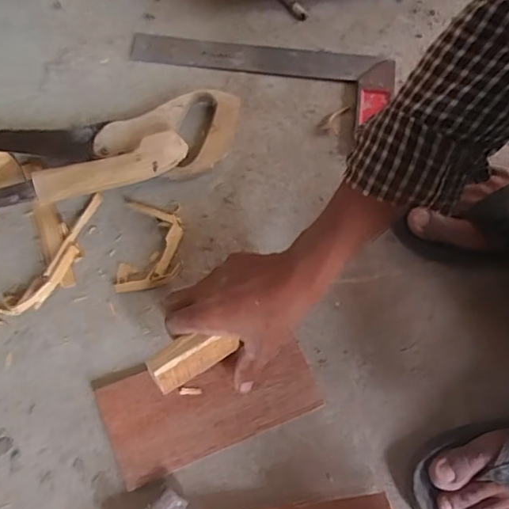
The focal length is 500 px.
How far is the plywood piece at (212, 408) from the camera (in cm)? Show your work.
Opposite edges: (109, 441), (306, 362)
Real size ≈ 20.4 cm
Size in pixels = sqrt((306 - 109)^2 + (441 - 362)^2) = 212 px
Distance = focal length * real size / size in pixels = 500 * 20.4 / 212 = 48.1 cm
